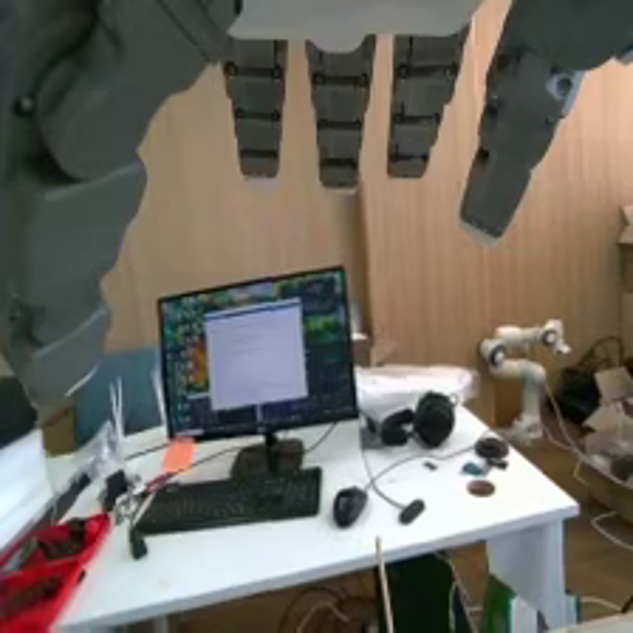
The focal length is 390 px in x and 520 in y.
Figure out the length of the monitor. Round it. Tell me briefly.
close to 55 centimeters
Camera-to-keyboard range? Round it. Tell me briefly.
Roughly 93 centimeters.
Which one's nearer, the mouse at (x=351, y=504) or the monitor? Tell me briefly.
The mouse is closer.
